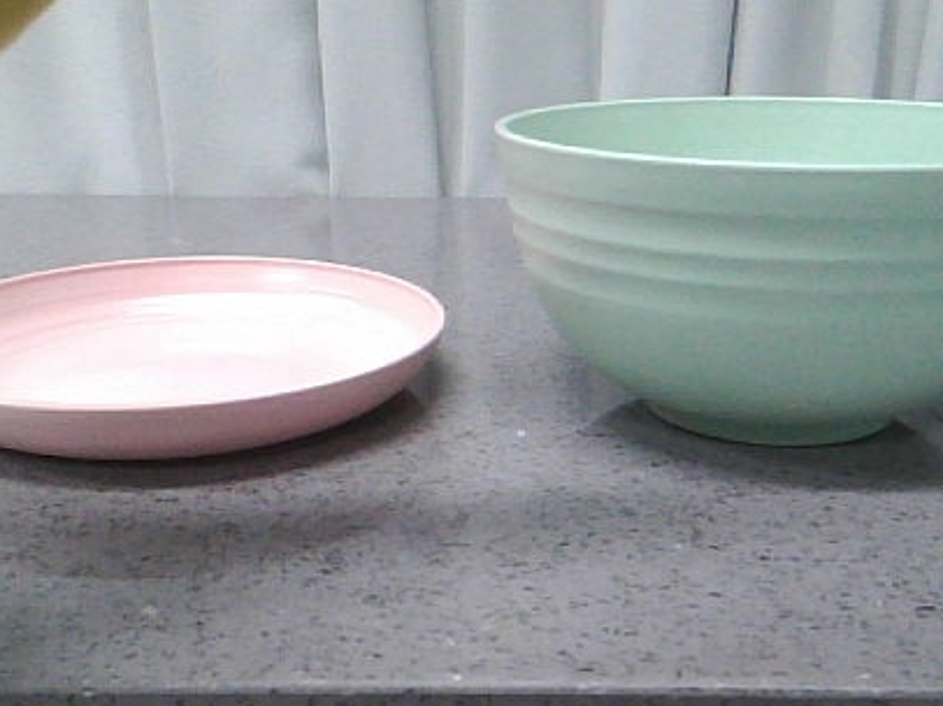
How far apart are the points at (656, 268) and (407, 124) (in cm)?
54.4
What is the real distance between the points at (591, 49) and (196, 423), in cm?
59.6
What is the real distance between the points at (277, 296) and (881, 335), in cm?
27.9
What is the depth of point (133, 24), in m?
0.795
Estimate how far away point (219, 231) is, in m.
0.844
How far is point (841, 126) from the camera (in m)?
0.461
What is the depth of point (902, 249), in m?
0.300
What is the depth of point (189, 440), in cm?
34.0
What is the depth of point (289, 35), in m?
0.799
